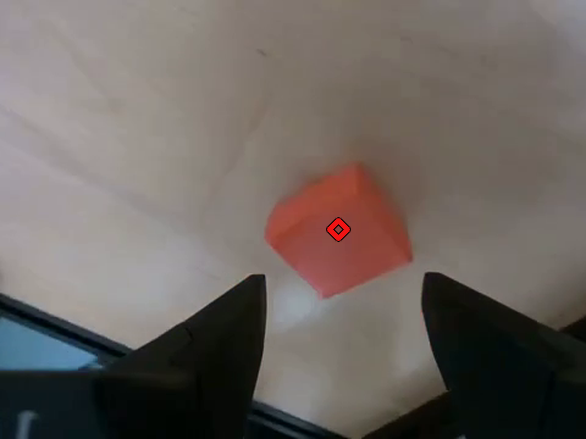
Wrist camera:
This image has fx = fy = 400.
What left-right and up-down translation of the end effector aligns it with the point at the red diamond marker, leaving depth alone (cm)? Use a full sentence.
Depth aside, aligning with the point at the red diamond marker needs a move of 0.1 cm to the left and 1.7 cm up.
